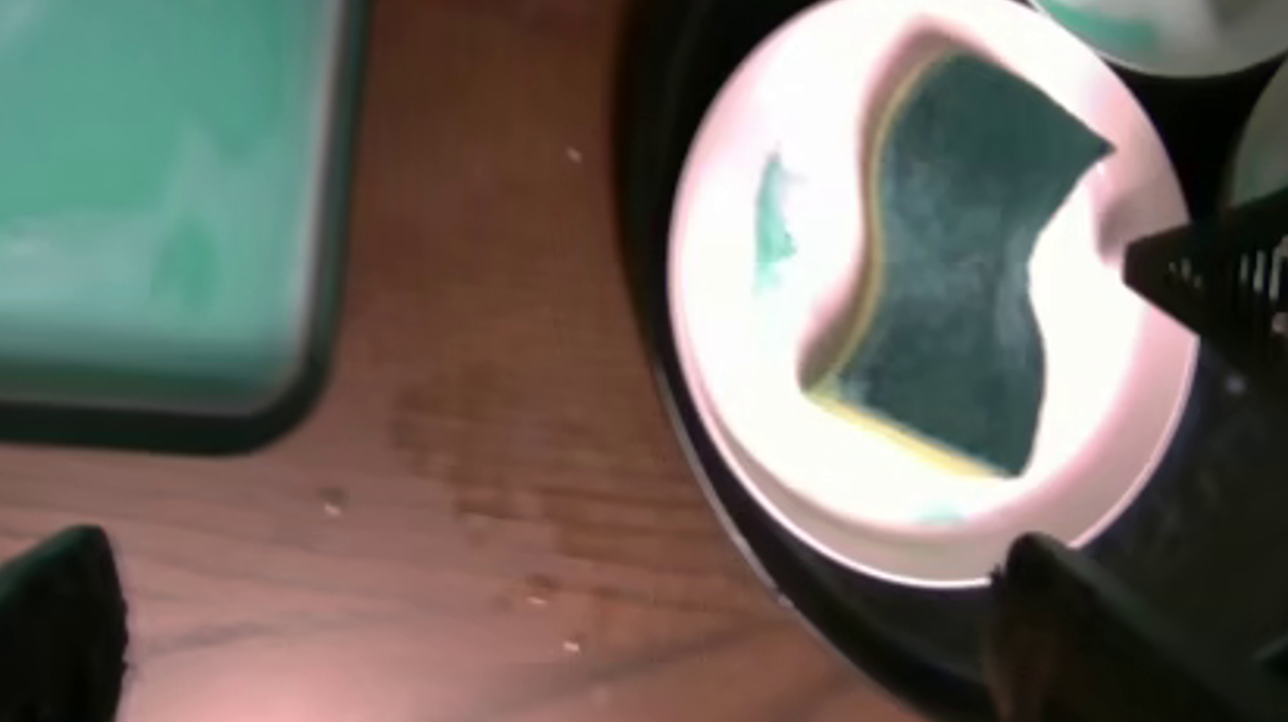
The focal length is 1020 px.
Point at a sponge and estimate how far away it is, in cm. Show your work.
Location: (976, 160)
Edges: (910, 447), (1008, 72)
Apparent size = sqrt((1008 - 910)^2 + (447 - 72)^2) = 388 px
Real size: about 11.7 cm
Distance from the camera = focal length * real size / apparent size = 1020 * 11.7 / 388 = 30.8 cm
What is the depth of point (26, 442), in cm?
25.9
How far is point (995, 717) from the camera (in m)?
0.312
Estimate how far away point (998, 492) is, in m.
0.323
